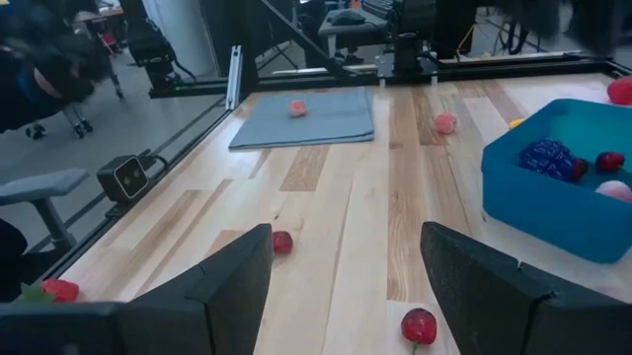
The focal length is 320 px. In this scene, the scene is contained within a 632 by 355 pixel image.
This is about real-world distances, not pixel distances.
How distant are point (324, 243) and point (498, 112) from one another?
390 mm

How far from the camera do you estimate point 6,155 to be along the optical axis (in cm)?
256.6

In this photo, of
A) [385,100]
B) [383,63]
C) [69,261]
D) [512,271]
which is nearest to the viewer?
[512,271]

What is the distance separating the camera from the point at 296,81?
0.737 m

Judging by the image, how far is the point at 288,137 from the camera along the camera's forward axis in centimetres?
51.6

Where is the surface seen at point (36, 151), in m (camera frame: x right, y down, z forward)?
(-2.275, -0.224, 2.560)

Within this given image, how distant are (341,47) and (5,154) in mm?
3031

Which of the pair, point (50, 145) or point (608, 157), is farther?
point (50, 145)

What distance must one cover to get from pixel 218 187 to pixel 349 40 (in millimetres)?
783

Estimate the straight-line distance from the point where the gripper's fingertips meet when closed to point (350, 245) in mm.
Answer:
203

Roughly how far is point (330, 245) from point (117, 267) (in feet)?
0.699

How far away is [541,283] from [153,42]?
0.878 meters

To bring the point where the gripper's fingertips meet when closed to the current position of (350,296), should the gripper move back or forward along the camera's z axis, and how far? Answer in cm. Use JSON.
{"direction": "forward", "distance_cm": 15.0}

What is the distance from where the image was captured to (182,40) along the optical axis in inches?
146.32

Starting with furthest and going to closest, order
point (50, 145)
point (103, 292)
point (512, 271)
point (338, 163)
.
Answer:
point (50, 145) > point (338, 163) > point (103, 292) > point (512, 271)

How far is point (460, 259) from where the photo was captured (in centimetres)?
8.2

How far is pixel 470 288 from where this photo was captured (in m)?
0.078

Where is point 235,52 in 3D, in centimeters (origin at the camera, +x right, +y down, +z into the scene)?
(-18.0, -27.9, 70.3)

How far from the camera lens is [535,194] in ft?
0.875

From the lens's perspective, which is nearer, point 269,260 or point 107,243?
point 269,260

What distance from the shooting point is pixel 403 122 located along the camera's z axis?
0.524 m

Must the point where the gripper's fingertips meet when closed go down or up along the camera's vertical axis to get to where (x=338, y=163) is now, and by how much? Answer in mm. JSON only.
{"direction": "up", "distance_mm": 40}

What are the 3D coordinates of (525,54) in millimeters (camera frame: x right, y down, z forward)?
(469, -280, 711)

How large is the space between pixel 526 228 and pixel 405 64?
1.589ft

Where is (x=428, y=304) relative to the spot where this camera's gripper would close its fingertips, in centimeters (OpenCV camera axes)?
(7.5, 7.8, 13.6)

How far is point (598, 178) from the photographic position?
1.132ft

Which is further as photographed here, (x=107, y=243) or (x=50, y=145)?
(x=50, y=145)
